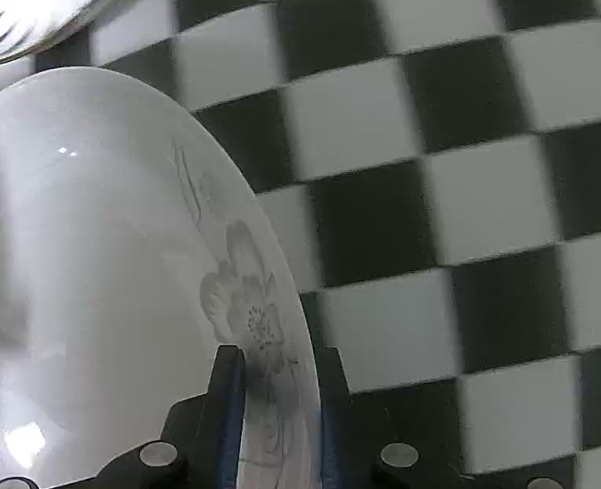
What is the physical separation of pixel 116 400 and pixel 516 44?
0.21 metres

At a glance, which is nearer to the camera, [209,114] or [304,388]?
[304,388]

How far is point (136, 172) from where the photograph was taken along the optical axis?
0.15 m

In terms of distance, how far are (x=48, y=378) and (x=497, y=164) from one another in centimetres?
20.1

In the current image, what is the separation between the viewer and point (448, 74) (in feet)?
0.58

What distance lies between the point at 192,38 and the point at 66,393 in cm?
16.6

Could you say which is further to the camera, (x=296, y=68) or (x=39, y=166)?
(x=296, y=68)

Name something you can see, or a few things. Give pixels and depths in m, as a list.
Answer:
- plate [74, 302]: 0.168 m

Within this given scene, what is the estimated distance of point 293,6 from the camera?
0.19m

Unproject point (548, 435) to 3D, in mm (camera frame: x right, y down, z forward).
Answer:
(102, 78, 167)

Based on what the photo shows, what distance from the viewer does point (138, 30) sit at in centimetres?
21.1

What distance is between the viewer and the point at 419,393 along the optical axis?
0.18 metres

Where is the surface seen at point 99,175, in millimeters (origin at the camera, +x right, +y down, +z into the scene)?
(-69, -23, 153)

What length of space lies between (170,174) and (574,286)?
0.15 meters

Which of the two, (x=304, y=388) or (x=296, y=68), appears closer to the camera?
(x=304, y=388)

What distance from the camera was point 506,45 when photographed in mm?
169

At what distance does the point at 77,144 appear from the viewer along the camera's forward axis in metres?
0.15

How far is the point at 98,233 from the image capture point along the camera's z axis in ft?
0.52
